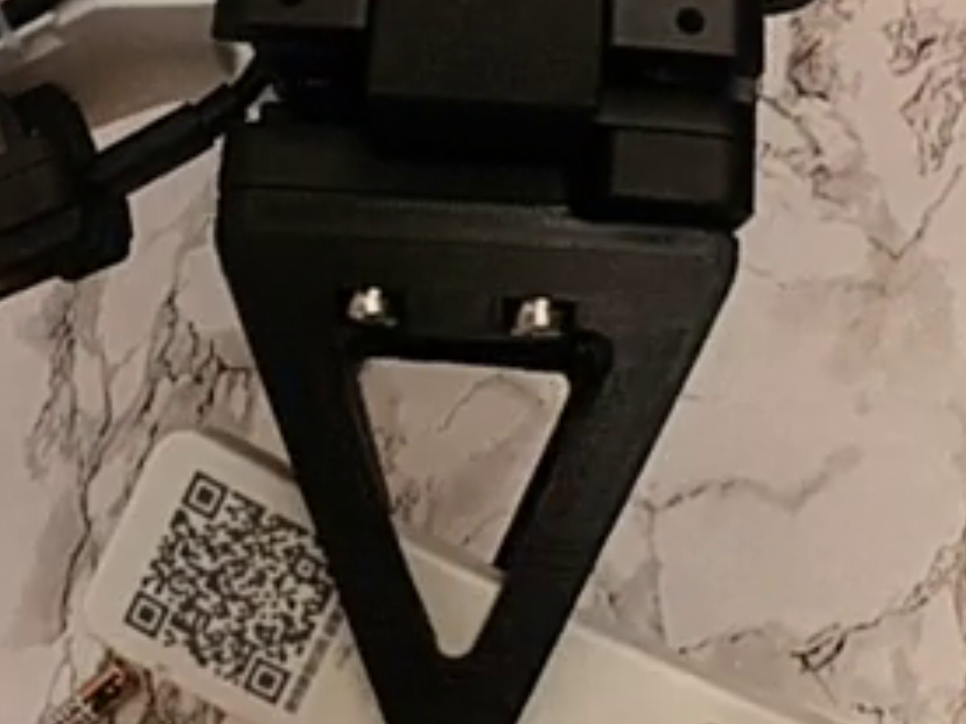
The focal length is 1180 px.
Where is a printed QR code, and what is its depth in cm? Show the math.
Location: (239, 589)
Edges: (158, 550), (333, 637)
Apparent size = √((333 - 158)² + (637 - 550)²) = 195 px
Real size ≈ 2.8 cm
Depth = focal length × real size / apparent size = 1180 × 2.8 / 195 = 16.9 cm
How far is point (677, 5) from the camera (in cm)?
13.1
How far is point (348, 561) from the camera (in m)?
0.152
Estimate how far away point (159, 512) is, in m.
0.161
